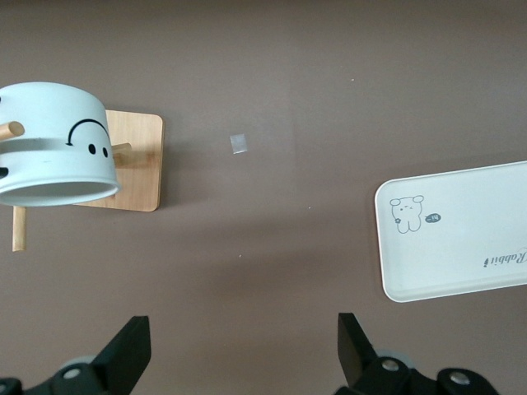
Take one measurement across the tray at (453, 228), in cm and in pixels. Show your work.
Actual size ~ 21.6 cm
Edge pixels: (447, 173), (464, 292)
Apparent size = sqrt((464 - 447)**2 + (292 - 173)**2) = 120 px
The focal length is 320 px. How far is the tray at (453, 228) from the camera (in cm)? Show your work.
Depth = focal length * actual size / apparent size = 320 * 21.6 / 120 = 57.6 cm
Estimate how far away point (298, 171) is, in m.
0.54
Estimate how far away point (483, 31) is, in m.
0.52
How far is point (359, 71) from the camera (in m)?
0.53
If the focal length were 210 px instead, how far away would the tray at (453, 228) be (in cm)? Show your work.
Depth = focal length * actual size / apparent size = 210 * 21.6 / 120 = 37.8 cm
